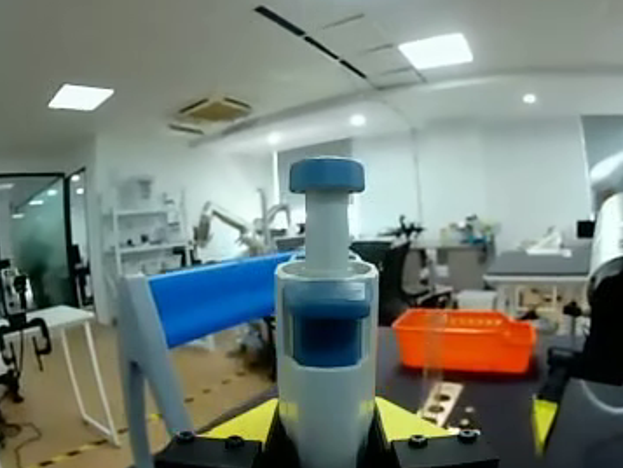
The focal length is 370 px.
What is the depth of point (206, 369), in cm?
280.4
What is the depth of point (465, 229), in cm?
413.0
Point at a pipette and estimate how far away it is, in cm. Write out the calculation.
Position in the image: (327, 421)
Edge pixels: (278, 387), (374, 387)
Span in the image = 374 − 278 = 96 px
Physical span ≈ 2.1 cm
Depth = focal length × physical span / span in the image = 370 × 2.1 / 96 = 8.1 cm
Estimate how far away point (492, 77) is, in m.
3.287
